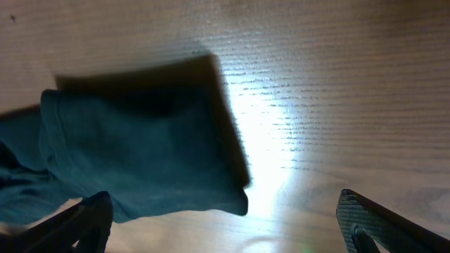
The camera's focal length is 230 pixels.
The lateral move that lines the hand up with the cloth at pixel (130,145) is 6.7 cm to the left.
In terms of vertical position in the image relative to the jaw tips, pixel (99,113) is further up.
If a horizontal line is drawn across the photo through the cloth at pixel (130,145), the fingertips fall below it.
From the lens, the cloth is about 16.4 cm away.
